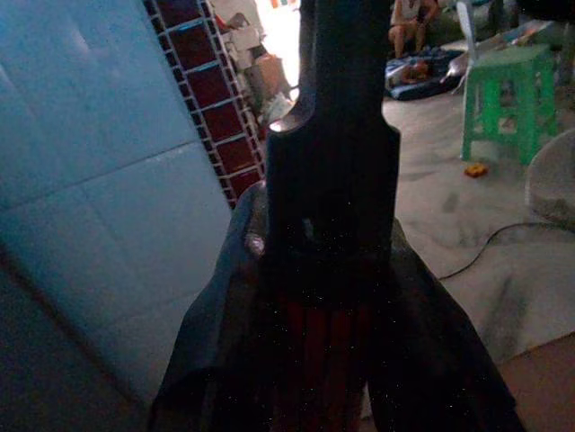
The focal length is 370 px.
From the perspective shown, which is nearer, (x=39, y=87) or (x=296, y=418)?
(x=296, y=418)

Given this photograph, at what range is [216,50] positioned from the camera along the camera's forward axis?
438 millimetres

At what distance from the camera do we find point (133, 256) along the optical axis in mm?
555

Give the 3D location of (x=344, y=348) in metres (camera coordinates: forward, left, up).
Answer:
(0.070, -0.010, -0.026)

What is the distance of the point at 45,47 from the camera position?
1.360 ft

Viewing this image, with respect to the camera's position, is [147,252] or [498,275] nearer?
[147,252]

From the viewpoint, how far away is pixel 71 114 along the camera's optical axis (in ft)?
1.48

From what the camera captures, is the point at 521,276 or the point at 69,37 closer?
the point at 69,37

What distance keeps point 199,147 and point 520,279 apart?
3.098 ft

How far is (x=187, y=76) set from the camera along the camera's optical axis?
0.45 m

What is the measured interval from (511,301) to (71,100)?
105.1 centimetres

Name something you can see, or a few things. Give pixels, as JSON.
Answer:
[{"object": "dustpan", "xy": [332, 189]}]

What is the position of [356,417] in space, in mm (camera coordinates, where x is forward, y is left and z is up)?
(84, -15, -46)

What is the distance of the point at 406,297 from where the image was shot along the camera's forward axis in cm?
6.1

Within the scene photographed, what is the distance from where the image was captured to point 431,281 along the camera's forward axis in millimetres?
65

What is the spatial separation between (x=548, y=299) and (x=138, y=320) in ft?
3.15

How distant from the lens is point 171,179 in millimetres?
511

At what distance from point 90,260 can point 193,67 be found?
0.32 meters
